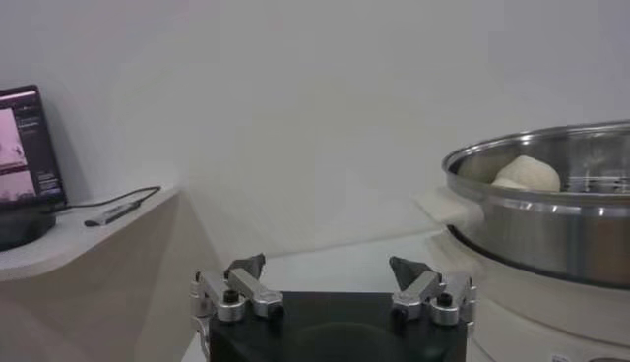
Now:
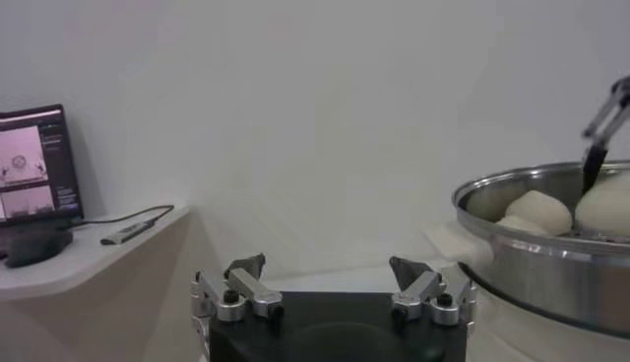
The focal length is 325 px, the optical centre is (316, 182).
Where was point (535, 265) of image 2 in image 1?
[525, 222]
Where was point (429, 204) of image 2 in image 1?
[420, 177]
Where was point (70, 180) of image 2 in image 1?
[50, 164]
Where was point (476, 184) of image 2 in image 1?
[467, 151]
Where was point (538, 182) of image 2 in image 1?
[528, 147]
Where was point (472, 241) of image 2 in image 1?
[462, 204]
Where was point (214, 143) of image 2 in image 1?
[199, 121]
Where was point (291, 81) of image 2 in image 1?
[277, 54]
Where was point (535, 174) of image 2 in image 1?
[524, 140]
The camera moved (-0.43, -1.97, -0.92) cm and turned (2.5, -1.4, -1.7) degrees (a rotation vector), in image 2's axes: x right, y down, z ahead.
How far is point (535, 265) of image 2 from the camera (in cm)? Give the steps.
Match in image 1: (525, 222)
Lens distortion: small
Corrected for the turn = (525, 222) rotated by (-2.5, 1.4, 1.7) degrees = (536, 244)
Shift in y = 244 - 265 = -21 px
Pixels from centre = 244 - 182 = 62 px
Depth = (focal length * move down - pixels from centre * move ahead) / shift = (325 * (-1.97) - 62 * (-0.92)) / (-21) = (-640.25 - (-57.04)) / (-21) = -583.21 / (-21) = 27.8 cm
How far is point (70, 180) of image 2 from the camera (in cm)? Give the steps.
Match in image 1: (50, 164)
Lens distortion: small
Corrected for the turn = (50, 164) rotated by (-2.5, 1.4, 1.7) degrees = (64, 171)
Shift in y = 171 - 180 = -9 px, too small to triangulate
Depth by eye: about 69.1 cm
